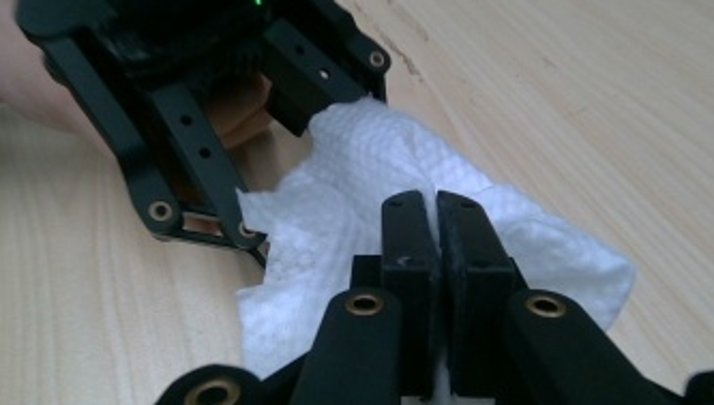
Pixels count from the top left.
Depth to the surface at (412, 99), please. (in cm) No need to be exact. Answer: ~26 cm.
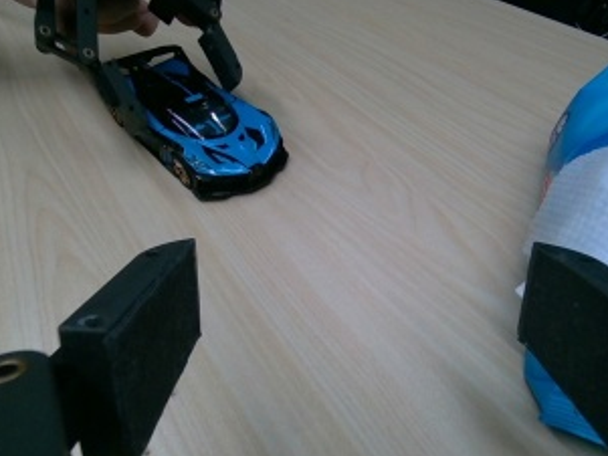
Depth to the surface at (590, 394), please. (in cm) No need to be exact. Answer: ~8 cm.
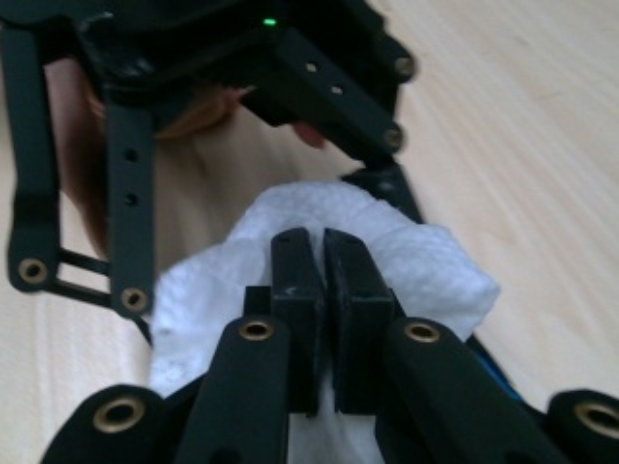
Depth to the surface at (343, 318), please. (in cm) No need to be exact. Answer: ~7 cm.
